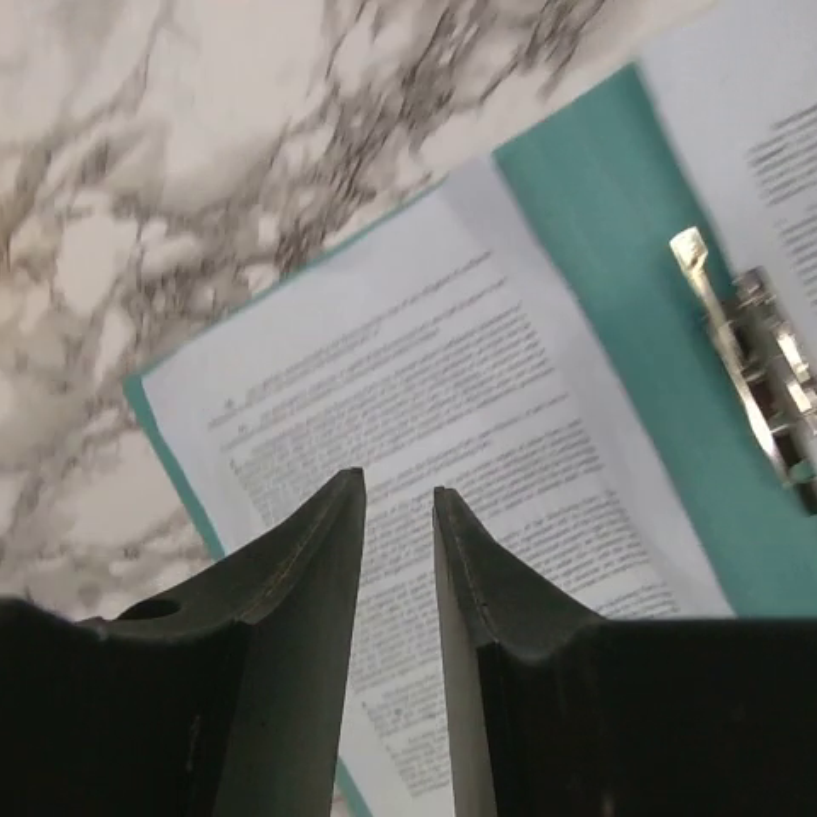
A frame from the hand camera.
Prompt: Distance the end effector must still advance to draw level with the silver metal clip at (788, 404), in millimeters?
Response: 98

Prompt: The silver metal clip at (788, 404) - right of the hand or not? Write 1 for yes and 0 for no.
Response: 1

